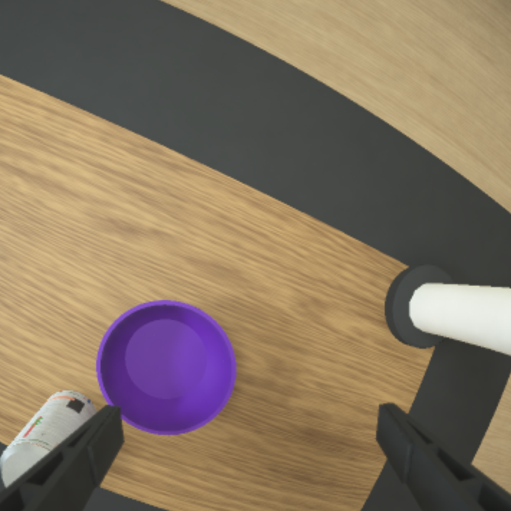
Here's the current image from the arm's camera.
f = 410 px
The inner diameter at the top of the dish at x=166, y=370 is 11 cm.
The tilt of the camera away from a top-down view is 13 degrees.
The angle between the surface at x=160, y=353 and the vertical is 90 degrees.
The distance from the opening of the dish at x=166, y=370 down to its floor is 4 cm.
